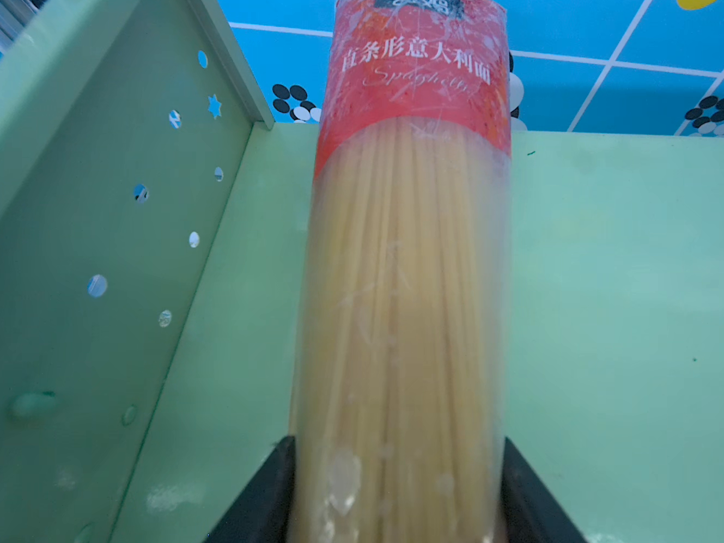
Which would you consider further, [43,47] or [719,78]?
[719,78]

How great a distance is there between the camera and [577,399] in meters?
0.116

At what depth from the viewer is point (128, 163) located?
0.118 meters

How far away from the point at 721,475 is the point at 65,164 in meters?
0.199

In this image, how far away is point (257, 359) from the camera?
0.461ft

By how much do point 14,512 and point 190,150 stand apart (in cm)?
10.9

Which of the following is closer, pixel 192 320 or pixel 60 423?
pixel 60 423

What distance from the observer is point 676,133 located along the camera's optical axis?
351 millimetres

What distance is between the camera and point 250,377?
138mm

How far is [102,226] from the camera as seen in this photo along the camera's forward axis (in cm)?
11.2

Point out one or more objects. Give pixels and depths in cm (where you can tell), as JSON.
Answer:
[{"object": "side panel", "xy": [74, 281], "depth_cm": 10.6}, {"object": "light-green shelf", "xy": [696, 310], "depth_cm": 12.0}, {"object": "red-ended clear bag", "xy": [413, 281]}]

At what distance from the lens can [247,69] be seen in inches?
6.34

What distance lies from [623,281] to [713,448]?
2.08 inches

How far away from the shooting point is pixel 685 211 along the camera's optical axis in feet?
0.439

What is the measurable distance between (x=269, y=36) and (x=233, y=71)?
25.8 centimetres

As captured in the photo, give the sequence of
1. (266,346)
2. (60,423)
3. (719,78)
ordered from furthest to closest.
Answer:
1. (719,78)
2. (266,346)
3. (60,423)

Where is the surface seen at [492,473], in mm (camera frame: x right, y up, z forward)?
(26, -36, 71)

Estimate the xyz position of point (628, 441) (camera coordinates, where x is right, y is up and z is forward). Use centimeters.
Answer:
(8.3, -4.9, 11.0)
